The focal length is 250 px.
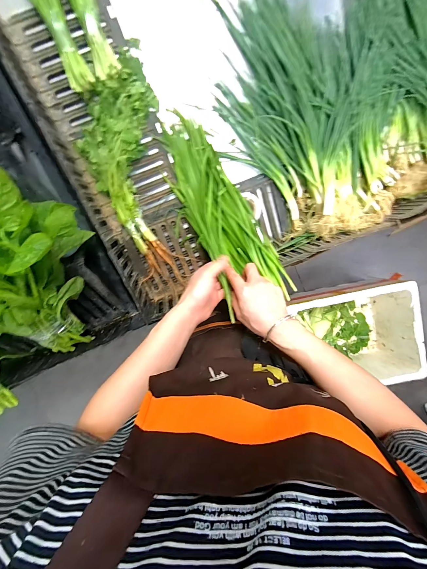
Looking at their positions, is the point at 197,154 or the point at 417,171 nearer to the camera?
the point at 197,154

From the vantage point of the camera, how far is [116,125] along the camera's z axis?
43.6 cm

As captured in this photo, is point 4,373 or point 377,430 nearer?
point 377,430

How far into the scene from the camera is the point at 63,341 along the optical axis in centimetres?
46.9

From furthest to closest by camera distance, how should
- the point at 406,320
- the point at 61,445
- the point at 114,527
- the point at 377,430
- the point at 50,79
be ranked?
the point at 406,320 > the point at 50,79 > the point at 377,430 > the point at 61,445 > the point at 114,527

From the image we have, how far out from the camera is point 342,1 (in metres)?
0.47

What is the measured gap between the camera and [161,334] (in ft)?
1.21

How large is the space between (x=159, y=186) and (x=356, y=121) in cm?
40.2

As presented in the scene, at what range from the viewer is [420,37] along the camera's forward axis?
0.47m

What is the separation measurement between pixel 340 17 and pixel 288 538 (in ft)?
2.49

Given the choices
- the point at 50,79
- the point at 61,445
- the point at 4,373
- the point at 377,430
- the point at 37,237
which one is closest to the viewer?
the point at 61,445

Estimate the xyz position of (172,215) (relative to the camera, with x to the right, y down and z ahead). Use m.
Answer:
(-0.087, -0.146, 0.524)

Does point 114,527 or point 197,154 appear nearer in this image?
point 114,527

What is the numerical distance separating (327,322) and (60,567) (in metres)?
1.36

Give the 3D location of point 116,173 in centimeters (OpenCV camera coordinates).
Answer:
(-18.0, -20.7, 45.9)

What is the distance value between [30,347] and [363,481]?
64.3cm

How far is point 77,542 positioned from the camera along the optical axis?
14.0cm

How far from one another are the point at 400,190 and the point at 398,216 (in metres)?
0.07

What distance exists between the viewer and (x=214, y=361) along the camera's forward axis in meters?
0.35

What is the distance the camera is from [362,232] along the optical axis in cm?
50.5

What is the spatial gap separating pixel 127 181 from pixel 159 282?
0.22 metres

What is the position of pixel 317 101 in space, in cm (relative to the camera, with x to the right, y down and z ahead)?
(19.8, -34.7, 46.8)

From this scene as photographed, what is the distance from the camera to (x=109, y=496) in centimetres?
15.8
